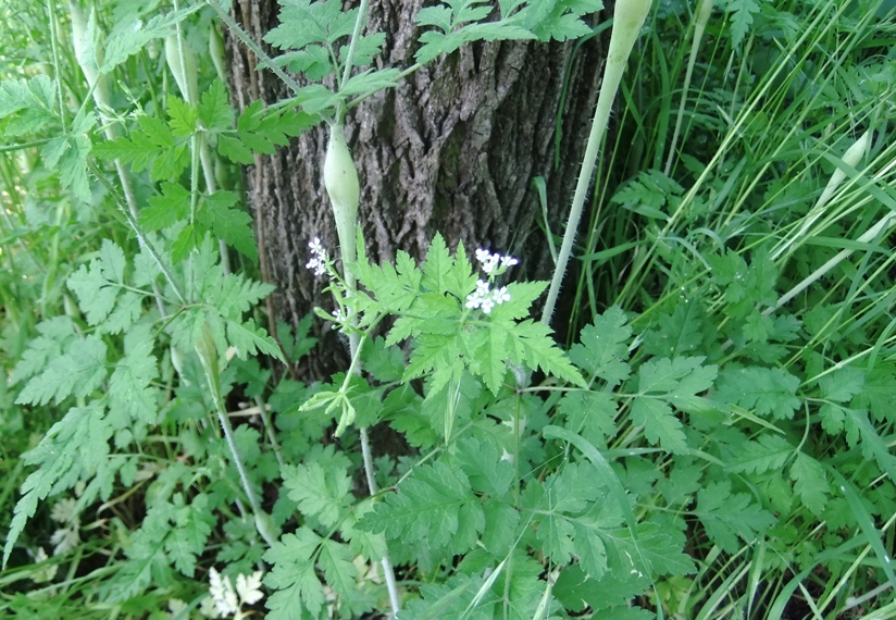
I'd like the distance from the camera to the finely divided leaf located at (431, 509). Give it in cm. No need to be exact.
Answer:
31 cm.
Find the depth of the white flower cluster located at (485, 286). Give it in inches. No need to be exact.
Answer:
12 in.
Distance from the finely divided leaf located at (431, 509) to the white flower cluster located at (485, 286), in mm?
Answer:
88 mm.
